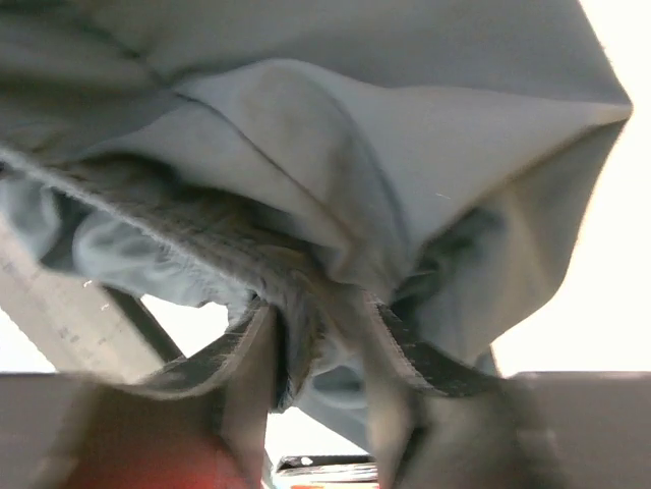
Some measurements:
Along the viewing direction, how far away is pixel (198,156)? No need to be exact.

~155 mm.

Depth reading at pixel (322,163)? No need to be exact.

~169 mm.

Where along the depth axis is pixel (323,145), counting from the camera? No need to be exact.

~168 mm.

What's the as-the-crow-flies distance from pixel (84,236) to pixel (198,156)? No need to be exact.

~106 mm.

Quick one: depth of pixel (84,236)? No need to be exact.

~215 mm.

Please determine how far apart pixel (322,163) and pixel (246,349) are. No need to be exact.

~100 mm.

